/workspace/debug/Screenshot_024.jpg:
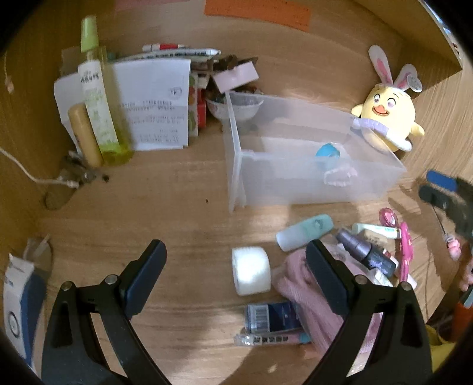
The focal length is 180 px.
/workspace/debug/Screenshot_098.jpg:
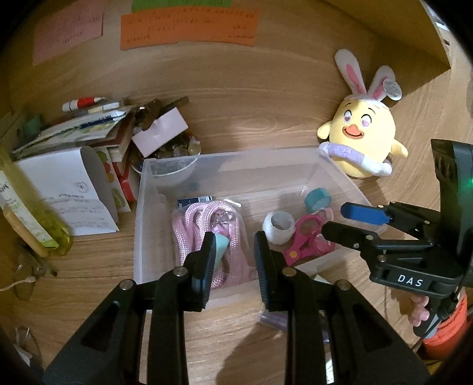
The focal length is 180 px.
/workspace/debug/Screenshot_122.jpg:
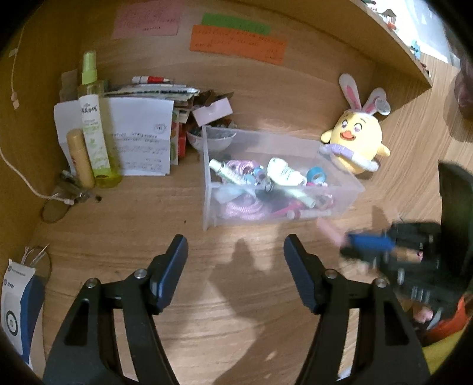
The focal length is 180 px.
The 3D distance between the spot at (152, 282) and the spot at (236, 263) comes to 6 inches.
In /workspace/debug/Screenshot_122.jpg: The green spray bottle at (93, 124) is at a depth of 7 inches.
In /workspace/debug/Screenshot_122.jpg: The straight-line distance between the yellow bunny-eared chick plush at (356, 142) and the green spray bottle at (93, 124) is 21 inches.
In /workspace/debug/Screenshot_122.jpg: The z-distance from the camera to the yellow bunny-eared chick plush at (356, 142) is 14 inches.
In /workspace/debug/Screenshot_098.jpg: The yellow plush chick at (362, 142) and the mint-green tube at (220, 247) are 12 inches apart.
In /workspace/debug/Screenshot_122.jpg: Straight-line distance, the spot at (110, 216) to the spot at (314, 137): 21 inches.
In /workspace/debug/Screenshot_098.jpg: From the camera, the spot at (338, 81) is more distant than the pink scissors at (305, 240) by 4 inches.
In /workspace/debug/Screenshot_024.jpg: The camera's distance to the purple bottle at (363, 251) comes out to 6 inches.
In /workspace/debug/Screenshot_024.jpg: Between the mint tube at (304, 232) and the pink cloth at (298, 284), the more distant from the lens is the mint tube.
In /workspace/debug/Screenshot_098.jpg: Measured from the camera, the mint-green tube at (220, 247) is 7 inches away.
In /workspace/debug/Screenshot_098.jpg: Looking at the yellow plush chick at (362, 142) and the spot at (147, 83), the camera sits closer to the spot at (147, 83).
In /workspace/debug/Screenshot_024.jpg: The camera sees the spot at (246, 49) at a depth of 11 inches.
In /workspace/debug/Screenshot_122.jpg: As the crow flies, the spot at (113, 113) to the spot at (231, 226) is 9 inches.
